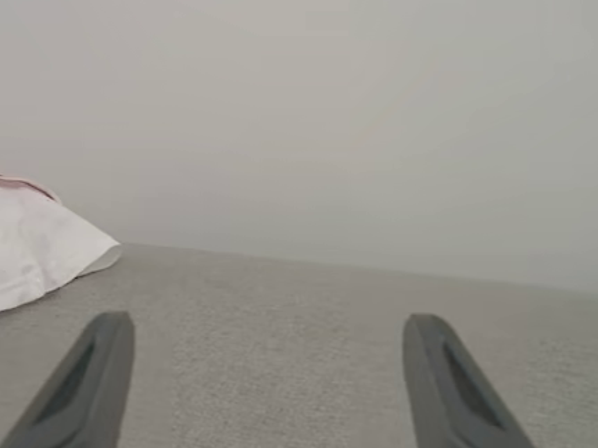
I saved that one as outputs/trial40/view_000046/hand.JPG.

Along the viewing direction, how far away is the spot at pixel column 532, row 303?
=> Depth: 0.421 meters.
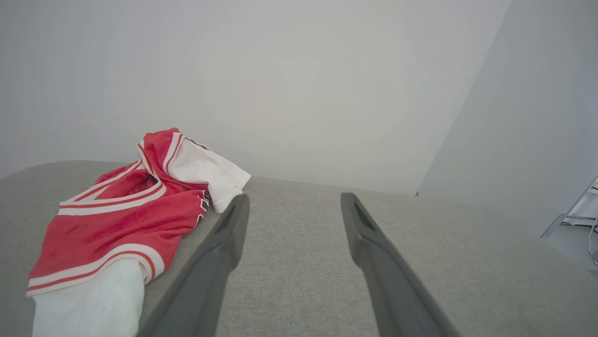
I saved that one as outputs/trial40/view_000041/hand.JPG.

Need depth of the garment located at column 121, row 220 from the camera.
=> Estimated at 0.229 meters.
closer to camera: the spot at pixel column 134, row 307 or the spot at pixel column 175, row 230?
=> The spot at pixel column 134, row 307 is nearer.
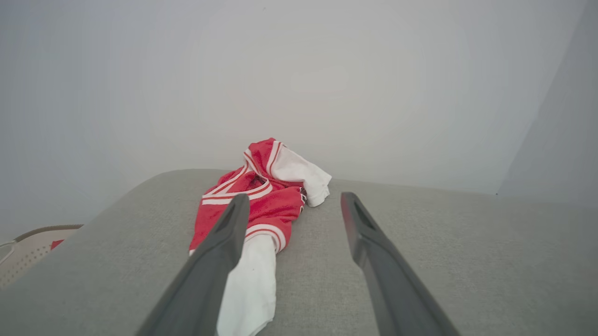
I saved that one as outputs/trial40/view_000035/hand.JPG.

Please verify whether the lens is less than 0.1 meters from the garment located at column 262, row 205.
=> no
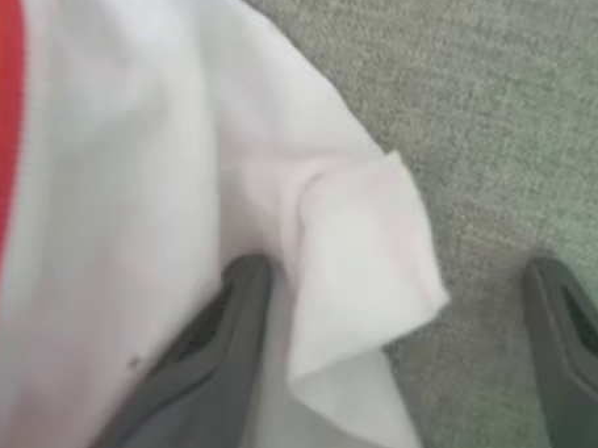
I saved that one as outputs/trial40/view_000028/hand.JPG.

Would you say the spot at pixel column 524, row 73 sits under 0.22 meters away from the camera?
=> yes
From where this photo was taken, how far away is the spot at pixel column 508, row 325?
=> Around 0.099 meters.
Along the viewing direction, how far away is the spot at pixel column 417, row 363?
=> Depth: 0.100 meters.
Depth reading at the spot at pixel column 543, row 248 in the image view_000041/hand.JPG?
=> The spot at pixel column 543, row 248 in the image view_000041/hand.JPG sits about 0.419 meters away.
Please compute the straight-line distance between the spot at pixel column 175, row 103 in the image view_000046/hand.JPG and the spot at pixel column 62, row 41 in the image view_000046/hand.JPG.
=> roughly 0.133 meters
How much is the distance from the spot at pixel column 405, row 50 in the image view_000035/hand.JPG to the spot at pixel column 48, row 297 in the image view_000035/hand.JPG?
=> Approximately 0.758 meters.
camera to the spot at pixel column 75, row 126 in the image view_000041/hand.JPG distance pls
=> Roughly 0.516 meters.
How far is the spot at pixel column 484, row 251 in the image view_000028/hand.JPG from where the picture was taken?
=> Around 0.102 meters.
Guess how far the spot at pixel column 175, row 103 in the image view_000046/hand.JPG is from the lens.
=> Looks like 0.670 meters.
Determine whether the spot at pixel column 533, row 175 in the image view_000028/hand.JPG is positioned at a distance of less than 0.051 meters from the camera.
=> no
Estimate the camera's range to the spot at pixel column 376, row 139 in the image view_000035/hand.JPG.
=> The camera is 0.658 meters from the spot at pixel column 376, row 139 in the image view_000035/hand.JPG.
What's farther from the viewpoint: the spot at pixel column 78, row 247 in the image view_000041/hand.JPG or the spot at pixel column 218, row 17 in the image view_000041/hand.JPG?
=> The spot at pixel column 218, row 17 in the image view_000041/hand.JPG is further.
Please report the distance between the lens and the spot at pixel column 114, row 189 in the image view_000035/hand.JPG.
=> 0.716 meters from the camera.
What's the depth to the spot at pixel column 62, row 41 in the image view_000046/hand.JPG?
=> Roughly 0.677 meters.
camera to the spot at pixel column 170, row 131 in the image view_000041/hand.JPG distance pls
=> Somewhere near 0.333 meters.
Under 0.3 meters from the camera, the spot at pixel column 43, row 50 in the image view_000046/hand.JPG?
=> no
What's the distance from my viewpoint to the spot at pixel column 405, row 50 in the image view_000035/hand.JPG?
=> Approximately 0.563 meters.
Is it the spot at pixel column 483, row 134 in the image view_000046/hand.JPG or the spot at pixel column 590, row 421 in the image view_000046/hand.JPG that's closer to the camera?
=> Closer: the spot at pixel column 590, row 421 in the image view_000046/hand.JPG
